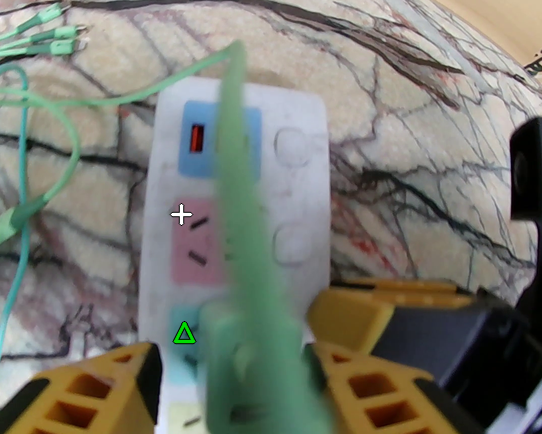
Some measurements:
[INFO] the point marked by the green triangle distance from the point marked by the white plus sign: 4.6 centimetres
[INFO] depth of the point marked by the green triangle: 12.2 centimetres
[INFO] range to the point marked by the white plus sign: 12.8 centimetres
